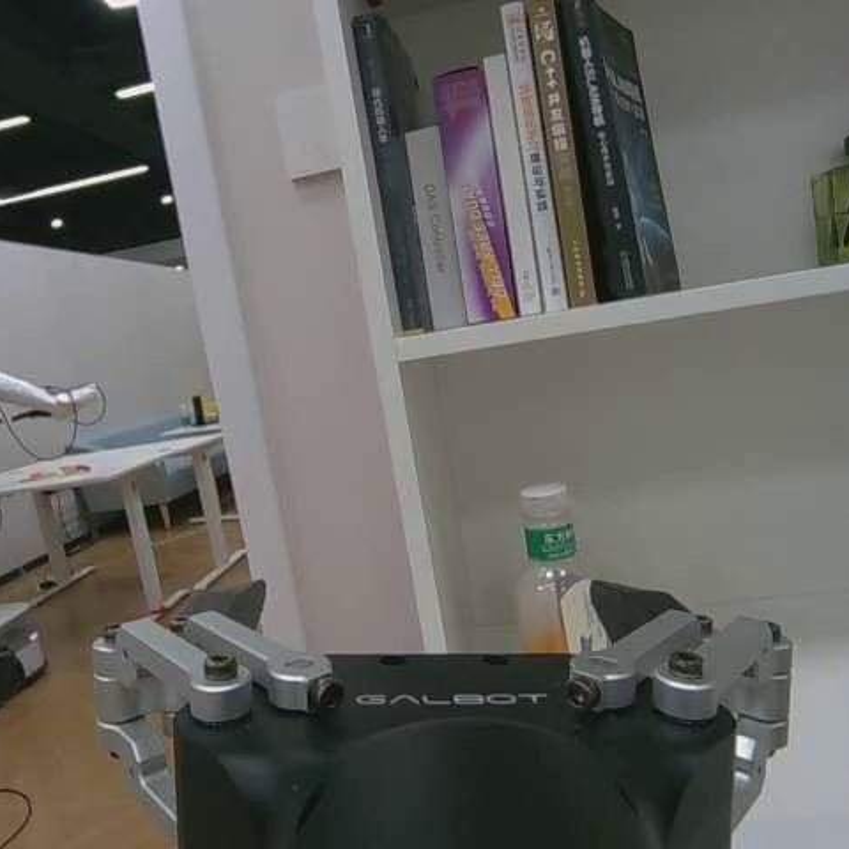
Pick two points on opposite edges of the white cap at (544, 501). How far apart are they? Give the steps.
True size: about 3.8 cm
Edges: (520, 501), (568, 501)
Size in pixels = 568 - 520 = 48 px
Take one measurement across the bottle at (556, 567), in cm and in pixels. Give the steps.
True size: about 4.5 cm
Edges: (524, 567), (579, 567)
Size in pixels = 579 - 524 = 55 px
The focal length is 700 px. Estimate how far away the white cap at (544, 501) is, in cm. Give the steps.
Distance = focal length * true size / size in pixels = 700 * 3.8 / 48 = 55.4 cm
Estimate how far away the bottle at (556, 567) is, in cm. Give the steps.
Distance = focal length * true size / size in pixels = 700 * 4.5 / 55 = 57.3 cm
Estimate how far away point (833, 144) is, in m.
0.677
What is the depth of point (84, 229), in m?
6.351
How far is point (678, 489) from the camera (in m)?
0.757
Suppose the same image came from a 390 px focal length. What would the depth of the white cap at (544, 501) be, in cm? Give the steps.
Distance = focal length * true size / size in pixels = 390 * 3.8 / 48 = 30.9 cm
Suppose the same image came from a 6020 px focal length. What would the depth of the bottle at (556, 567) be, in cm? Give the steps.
Distance = focal length * true size / size in pixels = 6020 * 4.5 / 55 = 492.5 cm
